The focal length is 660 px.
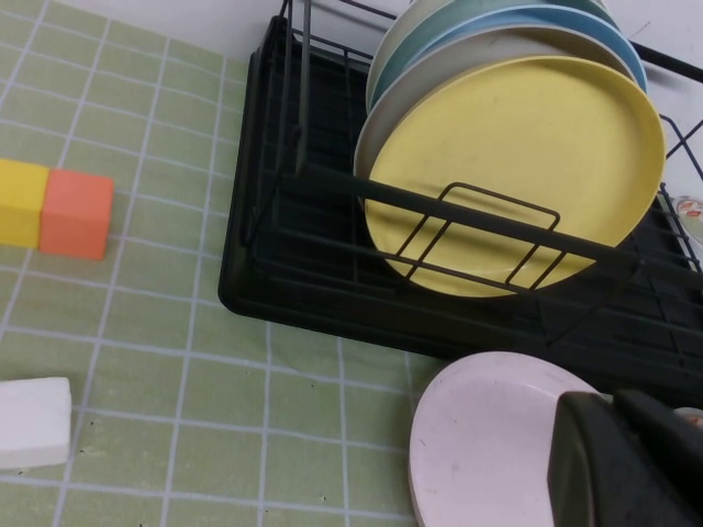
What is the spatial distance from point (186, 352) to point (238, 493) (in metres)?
0.092

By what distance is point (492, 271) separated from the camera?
18.78 inches

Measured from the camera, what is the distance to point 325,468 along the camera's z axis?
39.1cm

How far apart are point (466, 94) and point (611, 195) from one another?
0.443ft

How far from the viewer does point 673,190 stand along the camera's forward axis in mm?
772

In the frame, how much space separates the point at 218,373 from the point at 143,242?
0.363 ft

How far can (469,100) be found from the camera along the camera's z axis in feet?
1.321

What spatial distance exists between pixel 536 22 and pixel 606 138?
3.43 inches

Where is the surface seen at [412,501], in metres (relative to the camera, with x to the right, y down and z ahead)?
(0.038, 0.134, 0.391)

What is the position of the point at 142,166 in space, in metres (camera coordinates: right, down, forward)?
(-0.153, -0.079, 0.495)

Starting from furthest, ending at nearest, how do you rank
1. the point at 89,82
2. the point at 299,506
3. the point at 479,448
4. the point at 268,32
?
the point at 268,32
the point at 89,82
the point at 479,448
the point at 299,506

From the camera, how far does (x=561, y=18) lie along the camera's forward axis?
1.331 feet

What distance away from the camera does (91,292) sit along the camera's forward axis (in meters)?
0.408

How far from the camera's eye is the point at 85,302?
0.402 meters

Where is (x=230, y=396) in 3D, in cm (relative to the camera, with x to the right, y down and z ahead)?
(-7.0, 7.4, 39.7)

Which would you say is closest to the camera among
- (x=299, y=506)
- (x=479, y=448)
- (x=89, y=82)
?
(x=299, y=506)

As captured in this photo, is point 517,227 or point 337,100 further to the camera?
point 337,100

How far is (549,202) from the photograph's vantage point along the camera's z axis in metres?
0.458

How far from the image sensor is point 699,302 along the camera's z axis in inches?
24.38

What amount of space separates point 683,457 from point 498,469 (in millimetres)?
366

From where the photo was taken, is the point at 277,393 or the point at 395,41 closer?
the point at 277,393

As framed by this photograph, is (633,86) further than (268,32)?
No

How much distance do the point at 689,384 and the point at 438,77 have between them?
1.051ft
